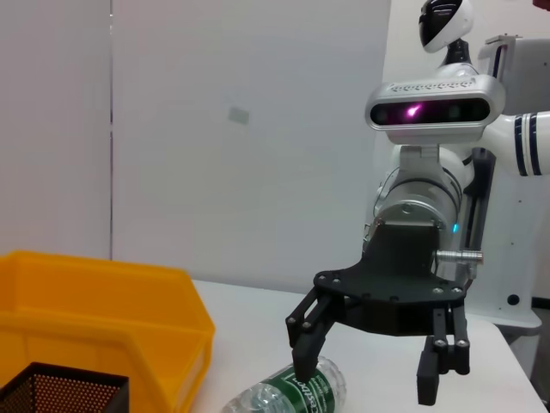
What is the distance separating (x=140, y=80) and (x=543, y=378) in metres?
1.890

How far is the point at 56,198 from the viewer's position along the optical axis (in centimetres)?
68.0

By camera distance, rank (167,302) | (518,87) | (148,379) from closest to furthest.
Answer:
1. (148,379)
2. (167,302)
3. (518,87)

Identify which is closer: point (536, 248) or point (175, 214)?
point (175, 214)

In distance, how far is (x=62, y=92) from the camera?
0.667m

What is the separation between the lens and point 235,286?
2.674 feet

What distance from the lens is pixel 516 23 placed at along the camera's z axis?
229.5 centimetres

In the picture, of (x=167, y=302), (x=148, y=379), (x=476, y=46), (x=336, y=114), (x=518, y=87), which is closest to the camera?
(x=148, y=379)

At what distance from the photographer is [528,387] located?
0.583 metres

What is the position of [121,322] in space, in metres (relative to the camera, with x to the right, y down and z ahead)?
(-0.150, 0.115, 0.534)

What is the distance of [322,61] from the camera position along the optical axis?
73.7 cm

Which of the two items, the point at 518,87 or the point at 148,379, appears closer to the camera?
the point at 148,379

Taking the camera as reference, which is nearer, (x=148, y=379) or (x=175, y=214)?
(x=148, y=379)

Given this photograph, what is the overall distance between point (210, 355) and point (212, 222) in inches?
12.76

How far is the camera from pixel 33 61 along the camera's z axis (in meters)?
0.606

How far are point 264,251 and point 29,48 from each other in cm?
42.2

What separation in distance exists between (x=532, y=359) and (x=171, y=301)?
1.798 metres

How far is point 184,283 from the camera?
1.701ft

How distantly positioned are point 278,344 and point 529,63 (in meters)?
1.489

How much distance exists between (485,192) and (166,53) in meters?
1.410

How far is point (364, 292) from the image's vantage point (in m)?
0.306

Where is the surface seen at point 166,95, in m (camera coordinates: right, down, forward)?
(-0.152, -0.168, 0.775)

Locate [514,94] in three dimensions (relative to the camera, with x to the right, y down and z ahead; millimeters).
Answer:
(802, -375, 1730)
